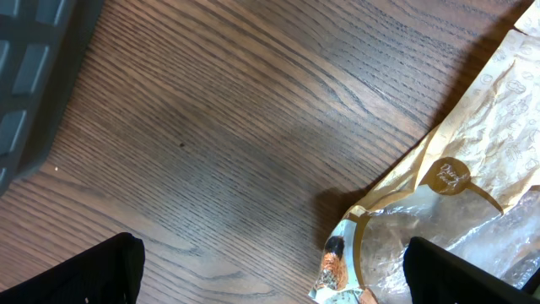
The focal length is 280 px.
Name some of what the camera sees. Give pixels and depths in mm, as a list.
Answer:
- brown pouch (472,152): 157 mm

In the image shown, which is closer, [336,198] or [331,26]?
[331,26]

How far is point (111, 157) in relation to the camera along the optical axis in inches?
7.78

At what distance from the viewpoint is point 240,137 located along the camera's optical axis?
0.189 meters

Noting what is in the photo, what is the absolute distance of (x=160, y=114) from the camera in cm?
18.8

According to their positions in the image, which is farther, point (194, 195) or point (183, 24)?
point (194, 195)

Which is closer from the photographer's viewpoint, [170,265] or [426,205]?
[426,205]

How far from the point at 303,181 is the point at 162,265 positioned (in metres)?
0.131

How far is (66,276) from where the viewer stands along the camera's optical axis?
0.211 ft

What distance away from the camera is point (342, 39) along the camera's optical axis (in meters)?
0.170

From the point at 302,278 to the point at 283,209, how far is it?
0.193ft

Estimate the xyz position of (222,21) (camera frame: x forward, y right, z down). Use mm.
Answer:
(172, -31, -83)

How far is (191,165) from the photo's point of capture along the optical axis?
0.195 meters

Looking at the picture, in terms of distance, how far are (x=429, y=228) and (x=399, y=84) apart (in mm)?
90

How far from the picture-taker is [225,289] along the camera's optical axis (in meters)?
0.218

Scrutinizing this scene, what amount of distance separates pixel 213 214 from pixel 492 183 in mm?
176

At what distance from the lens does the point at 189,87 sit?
183mm

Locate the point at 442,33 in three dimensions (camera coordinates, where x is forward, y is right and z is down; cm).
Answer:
(16.6, 10.5, -7.3)
